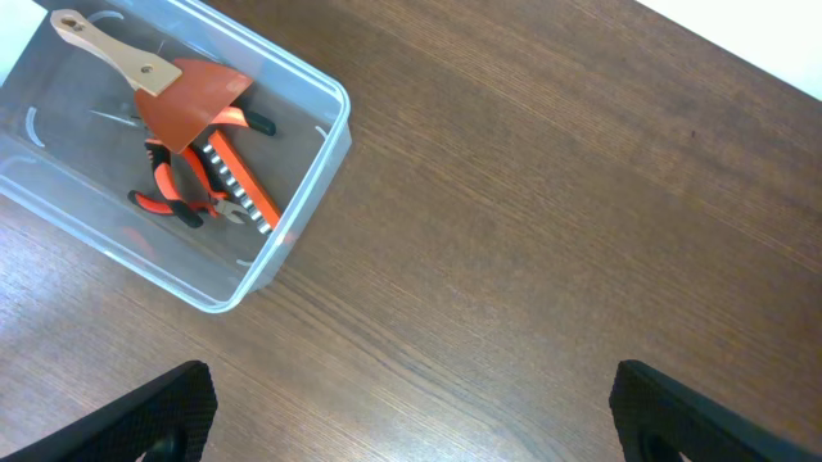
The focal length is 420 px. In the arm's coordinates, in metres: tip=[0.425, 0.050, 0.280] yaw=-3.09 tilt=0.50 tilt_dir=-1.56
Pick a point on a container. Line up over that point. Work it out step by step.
Container: pixel (72, 153)
Where the gripper would land: (400, 291)
Error right in the picture ~ -0.313 m
Error up in the picture ~ 0.128 m
Picture right, in the arm's axes = (cos(yaw), sin(yaw)) = (cos(-3.09), sin(-3.09)) = (-0.999, -0.052)
Picture up, in the arm's axes = (-sin(yaw), cos(yaw)) = (0.052, -0.999)
Move = error right * picture right + error up * picture up = -0.313 * (-0.999, -0.052) + 0.128 * (0.052, -0.999) = (0.319, -0.112) m
Goal = tip + move = (0.425, 0.050) + (0.319, -0.112) = (0.744, -0.062) m
Length of the move = sqrt(0.319**2 + (-0.112)**2) = 0.338 m
Lined up already (within 0.02 m)? 0.338 >= 0.02, so no
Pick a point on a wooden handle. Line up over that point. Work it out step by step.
Wooden handle: pixel (149, 72)
Where the gripper would land: (400, 291)
Error right in the picture ~ -0.226 m
Error up in the picture ~ 0.195 m
Picture right, in the arm's axes = (cos(yaw), sin(yaw)) = (cos(-3.09), sin(-3.09)) = (-0.999, -0.052)
Picture up, in the arm's axes = (-sin(yaw), cos(yaw)) = (0.052, -0.999)
Move = error right * picture right + error up * picture up = -0.226 * (-0.999, -0.052) + 0.195 * (0.052, -0.999) = (0.236, -0.183) m
Goal = tip + move = (0.425, 0.050) + (0.236, -0.183) = (0.661, -0.133) m
Length of the move = sqrt(0.236**2 + (-0.183)**2) = 0.299 m
Lined up already (within 0.02 m)? 0.299 >= 0.02, so no
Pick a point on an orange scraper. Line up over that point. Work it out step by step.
Orange scraper: pixel (189, 89)
Where the gripper would land: (400, 291)
Error right in the picture ~ -0.191 m
Error up in the picture ~ 0.180 m
Picture right, in the arm's axes = (cos(yaw), sin(yaw)) = (cos(-3.09), sin(-3.09)) = (-0.999, -0.052)
Picture up, in the arm's axes = (-sin(yaw), cos(yaw)) = (0.052, -0.999)
Move = error right * picture right + error up * picture up = -0.191 * (-0.999, -0.052) + 0.180 * (0.052, -0.999) = (0.200, -0.170) m
Goal = tip + move = (0.425, 0.050) + (0.200, -0.170) = (0.625, -0.120) m
Length of the move = sqrt(0.200**2 + (-0.170)**2) = 0.262 m
Lined up already (within 0.02 m)? 0.262 >= 0.02, so no
